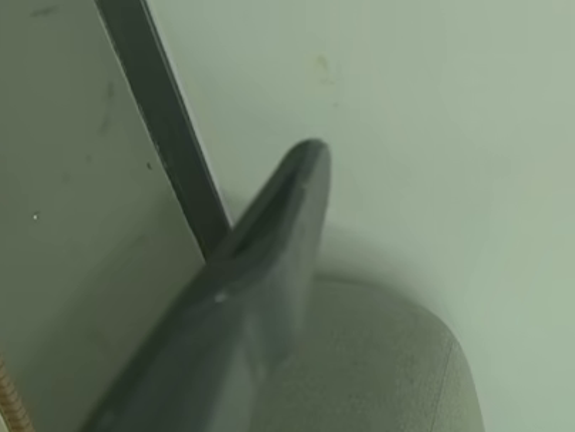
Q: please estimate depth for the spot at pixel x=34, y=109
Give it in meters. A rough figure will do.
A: 0.67 m.
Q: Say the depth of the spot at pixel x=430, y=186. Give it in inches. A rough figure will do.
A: 28 in.
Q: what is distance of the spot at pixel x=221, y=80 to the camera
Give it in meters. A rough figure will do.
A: 0.73 m.
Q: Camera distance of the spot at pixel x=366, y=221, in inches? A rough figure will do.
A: 31 in.
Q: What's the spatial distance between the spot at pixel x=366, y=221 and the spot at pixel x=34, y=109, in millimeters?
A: 342 mm.
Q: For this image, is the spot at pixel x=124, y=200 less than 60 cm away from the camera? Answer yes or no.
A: No.
